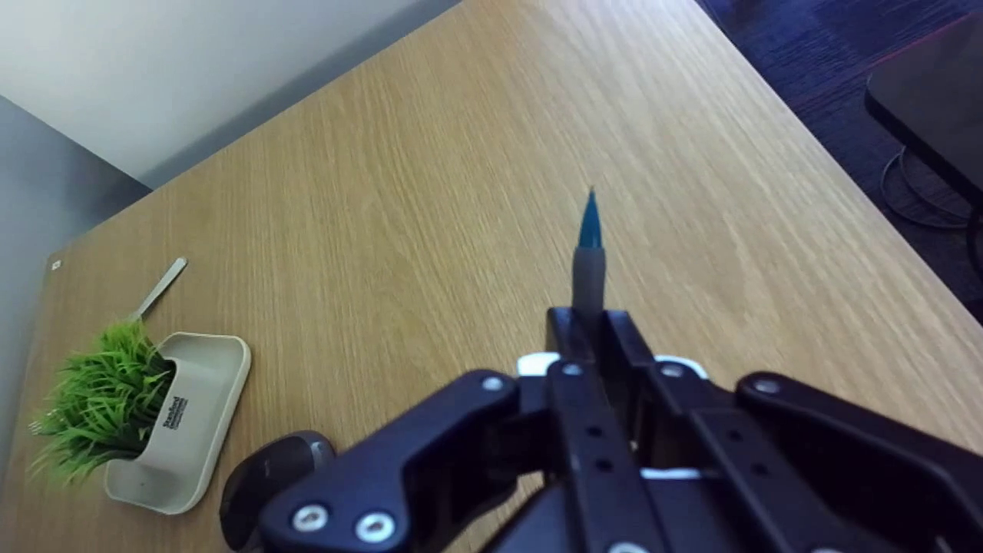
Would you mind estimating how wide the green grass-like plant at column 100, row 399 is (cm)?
The green grass-like plant at column 100, row 399: about 8.1 cm.
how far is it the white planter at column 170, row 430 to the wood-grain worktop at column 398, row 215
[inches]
Best guess: 9.3 in.
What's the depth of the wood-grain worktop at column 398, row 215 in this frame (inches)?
The camera is 18.0 in from the wood-grain worktop at column 398, row 215.
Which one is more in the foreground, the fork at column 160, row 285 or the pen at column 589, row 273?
The pen is closer.
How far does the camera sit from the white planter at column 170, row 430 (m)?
0.420 m.
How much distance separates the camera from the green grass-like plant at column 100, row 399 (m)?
Close to 0.386 m.
